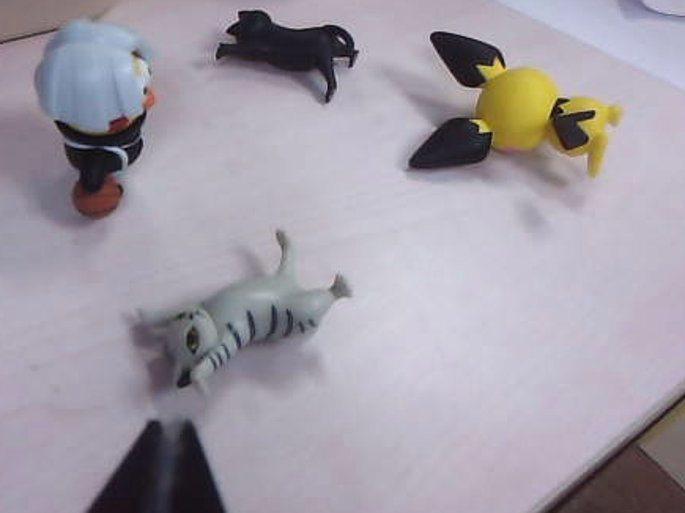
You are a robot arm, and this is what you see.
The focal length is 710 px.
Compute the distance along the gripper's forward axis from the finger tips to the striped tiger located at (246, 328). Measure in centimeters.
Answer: 8.7 centimeters
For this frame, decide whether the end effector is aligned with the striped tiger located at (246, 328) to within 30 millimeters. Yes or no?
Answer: no
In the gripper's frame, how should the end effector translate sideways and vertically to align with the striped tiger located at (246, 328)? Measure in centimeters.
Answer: 0.9 centimeters right and 5.8 centimeters down
